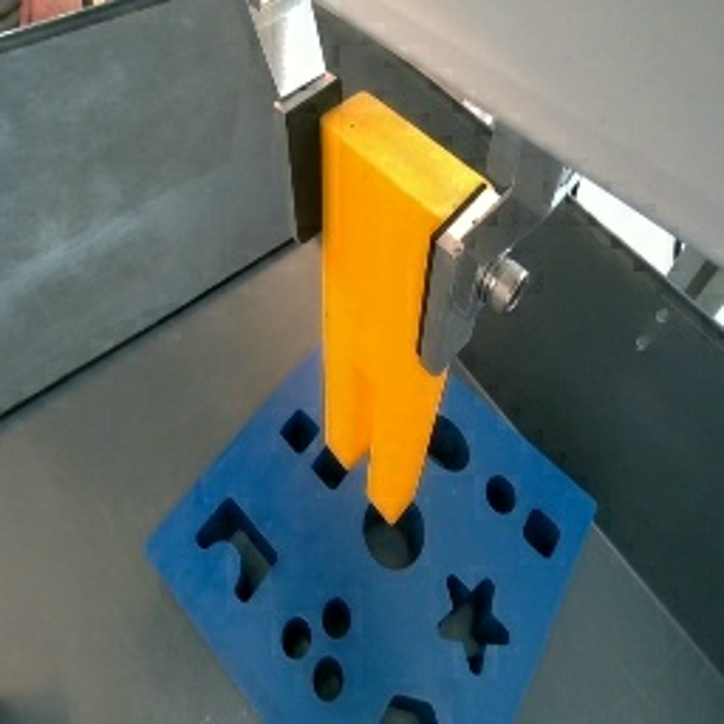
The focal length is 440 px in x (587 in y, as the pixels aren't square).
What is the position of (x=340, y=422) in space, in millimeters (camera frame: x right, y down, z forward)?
(-6, 23, 218)

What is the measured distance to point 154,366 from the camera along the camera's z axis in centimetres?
41.3

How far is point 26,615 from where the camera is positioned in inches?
12.37

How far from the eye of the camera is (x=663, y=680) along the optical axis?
12.56 inches

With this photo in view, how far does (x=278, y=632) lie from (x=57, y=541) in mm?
194

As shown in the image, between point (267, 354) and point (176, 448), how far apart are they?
0.340 ft

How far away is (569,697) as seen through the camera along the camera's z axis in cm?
31.1

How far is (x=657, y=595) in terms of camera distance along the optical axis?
344 mm

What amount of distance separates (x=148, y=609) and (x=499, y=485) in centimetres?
26.9

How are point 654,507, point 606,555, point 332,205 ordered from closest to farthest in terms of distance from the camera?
point 332,205
point 654,507
point 606,555

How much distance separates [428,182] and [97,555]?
1.112ft

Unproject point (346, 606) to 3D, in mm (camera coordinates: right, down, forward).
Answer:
(-5, 119, 284)

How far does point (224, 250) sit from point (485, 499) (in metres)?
0.312

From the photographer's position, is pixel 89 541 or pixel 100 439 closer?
pixel 89 541

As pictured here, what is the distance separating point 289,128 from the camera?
129 mm

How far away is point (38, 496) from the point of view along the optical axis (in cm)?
35.2

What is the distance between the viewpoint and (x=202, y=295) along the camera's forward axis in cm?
45.2

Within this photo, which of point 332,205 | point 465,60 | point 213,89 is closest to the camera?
point 465,60

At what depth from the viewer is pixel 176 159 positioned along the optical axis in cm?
43.3

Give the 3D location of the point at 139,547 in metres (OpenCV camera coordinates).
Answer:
(-0.166, 0.108, 0.340)

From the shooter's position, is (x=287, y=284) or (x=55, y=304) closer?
(x=55, y=304)

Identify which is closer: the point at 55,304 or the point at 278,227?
the point at 55,304

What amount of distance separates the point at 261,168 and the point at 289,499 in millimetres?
285
